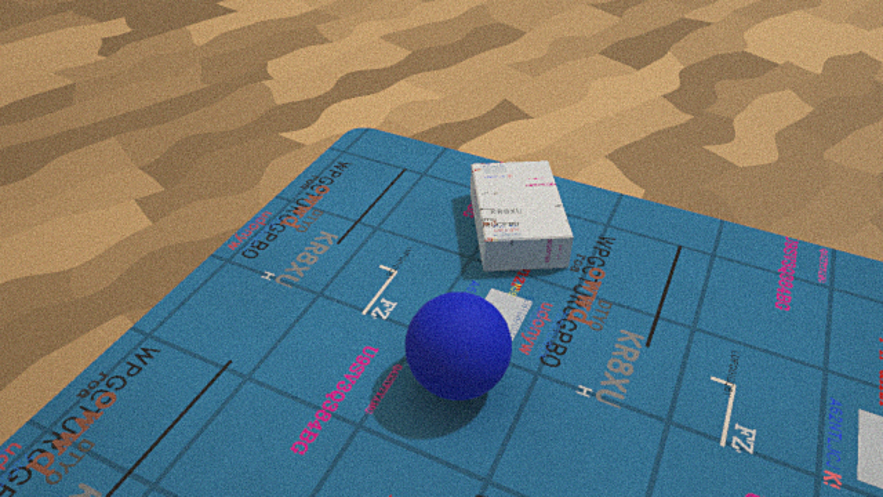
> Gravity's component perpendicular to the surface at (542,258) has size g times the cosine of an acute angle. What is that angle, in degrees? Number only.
90
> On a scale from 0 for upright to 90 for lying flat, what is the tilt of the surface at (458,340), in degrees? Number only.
54
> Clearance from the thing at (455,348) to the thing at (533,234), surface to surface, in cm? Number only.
5
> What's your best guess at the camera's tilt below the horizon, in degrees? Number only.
41
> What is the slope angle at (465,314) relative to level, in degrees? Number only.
9
